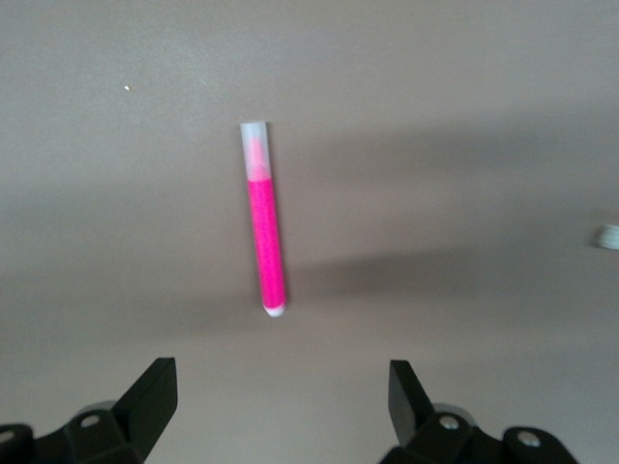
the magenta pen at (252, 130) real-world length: 13.4cm.
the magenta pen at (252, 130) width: 1.6cm.
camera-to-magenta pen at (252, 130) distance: 23.3cm.
